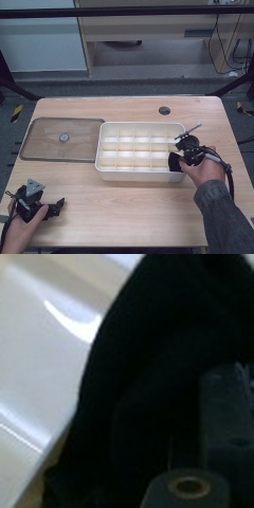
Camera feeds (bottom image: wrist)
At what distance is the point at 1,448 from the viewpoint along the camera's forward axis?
0.171m

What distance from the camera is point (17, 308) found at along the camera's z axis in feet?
0.573

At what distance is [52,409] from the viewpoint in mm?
170

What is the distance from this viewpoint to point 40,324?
17.3 cm

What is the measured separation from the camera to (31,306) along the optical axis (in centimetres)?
17.4

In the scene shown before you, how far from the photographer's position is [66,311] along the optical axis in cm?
17.3

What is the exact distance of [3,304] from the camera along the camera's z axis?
0.175 meters

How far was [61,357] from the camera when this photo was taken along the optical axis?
171mm

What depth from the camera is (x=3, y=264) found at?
17.4 cm
